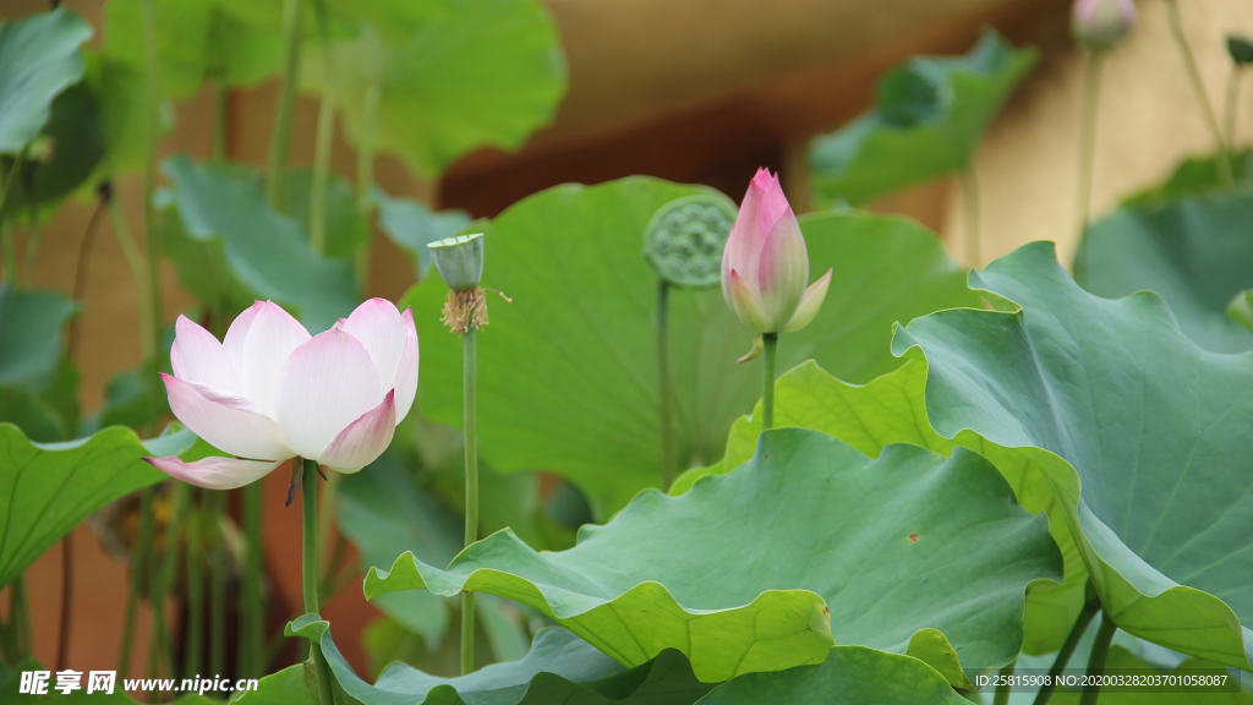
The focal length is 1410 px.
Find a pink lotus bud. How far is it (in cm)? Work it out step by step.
Pixel: (290, 392)
Edge pixels: (147, 459), (415, 364)
Span in pixels = sqrt((415 - 147)^2 + (459 - 364)^2) = 284 px
Physical span: about 16.7 cm
Depth = focal length * physical span / span in pixels = 1410 * 16.7 / 284 = 82.9 cm
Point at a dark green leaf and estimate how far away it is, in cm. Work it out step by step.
Pixel: (787, 564)
Edge pixels: (366, 585), (1052, 550)
Span in pixels = sqrt((1052 - 366)^2 + (585 - 550)^2) = 687 px
Physical span: about 44.9 cm
Depth = focal length * physical span / span in pixels = 1410 * 44.9 / 687 = 92.2 cm
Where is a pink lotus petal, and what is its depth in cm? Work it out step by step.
Pixel: (214, 470)
Edge pixels: (145, 459), (284, 459)
Span in pixels = 284 - 145 = 139 px
Physical span: about 8.2 cm
Depth = focal length * physical span / span in pixels = 1410 * 8.2 / 139 = 83.2 cm
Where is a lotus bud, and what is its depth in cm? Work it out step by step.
Pixel: (770, 263)
Edge pixels: (758, 170), (780, 332)
Span in pixels = sqrt((780 - 758)^2 + (332 - 170)^2) = 163 px
Physical span: about 10.8 cm
Depth = focal length * physical span / span in pixels = 1410 * 10.8 / 163 = 93.4 cm
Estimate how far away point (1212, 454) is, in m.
0.994
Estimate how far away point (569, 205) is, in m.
1.413
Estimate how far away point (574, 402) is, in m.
1.471
